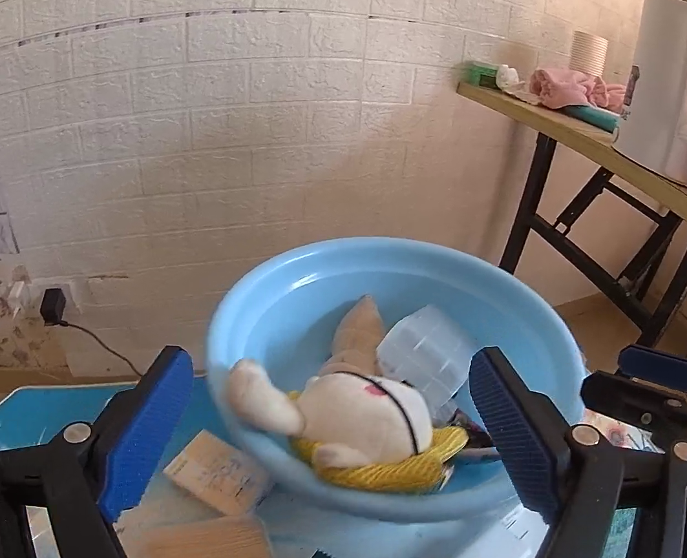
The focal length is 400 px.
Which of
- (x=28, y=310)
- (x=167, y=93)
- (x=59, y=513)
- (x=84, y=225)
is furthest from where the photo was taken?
(x=28, y=310)

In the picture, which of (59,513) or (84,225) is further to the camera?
(84,225)

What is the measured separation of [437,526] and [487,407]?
18.6 centimetres

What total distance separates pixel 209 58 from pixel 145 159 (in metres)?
0.20

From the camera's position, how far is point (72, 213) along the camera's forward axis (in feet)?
1.95

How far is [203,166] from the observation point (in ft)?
2.06

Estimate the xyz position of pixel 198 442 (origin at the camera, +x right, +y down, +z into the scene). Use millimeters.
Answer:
(-100, 116, 248)

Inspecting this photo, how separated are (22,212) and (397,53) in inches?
29.54

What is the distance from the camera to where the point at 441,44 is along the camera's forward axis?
0.61 meters

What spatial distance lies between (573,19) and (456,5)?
32.5 cm

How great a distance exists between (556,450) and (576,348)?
0.21 meters

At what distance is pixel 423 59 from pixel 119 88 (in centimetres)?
52.3

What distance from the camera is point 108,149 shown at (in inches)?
21.85

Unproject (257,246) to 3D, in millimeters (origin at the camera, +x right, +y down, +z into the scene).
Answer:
(-165, -62, 751)

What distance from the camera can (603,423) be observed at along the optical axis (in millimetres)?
297

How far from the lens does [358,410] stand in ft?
0.61

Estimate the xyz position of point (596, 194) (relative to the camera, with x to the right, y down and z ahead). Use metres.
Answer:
(0.488, -0.151, 0.638)

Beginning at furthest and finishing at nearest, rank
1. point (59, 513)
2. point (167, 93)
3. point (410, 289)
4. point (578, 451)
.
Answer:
point (167, 93), point (410, 289), point (578, 451), point (59, 513)

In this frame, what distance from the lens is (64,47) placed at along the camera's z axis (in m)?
0.43

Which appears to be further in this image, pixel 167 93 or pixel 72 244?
pixel 72 244

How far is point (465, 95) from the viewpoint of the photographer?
0.66m

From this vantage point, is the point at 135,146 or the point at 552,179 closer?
the point at 135,146

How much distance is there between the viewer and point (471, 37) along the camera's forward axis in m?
0.61
